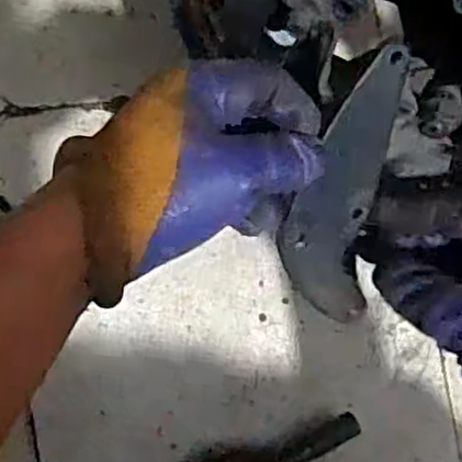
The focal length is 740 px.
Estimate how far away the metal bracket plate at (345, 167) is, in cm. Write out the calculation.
Edges: (389, 44), (337, 321)
Physical size ≈ 14.4 cm
Size in pixels = sqrt((389 - 337)^2 + (321 - 44)^2) = 282 px
Depth = focal length * physical size / size in pixels = 740 * 14.4 / 282 = 37.8 cm
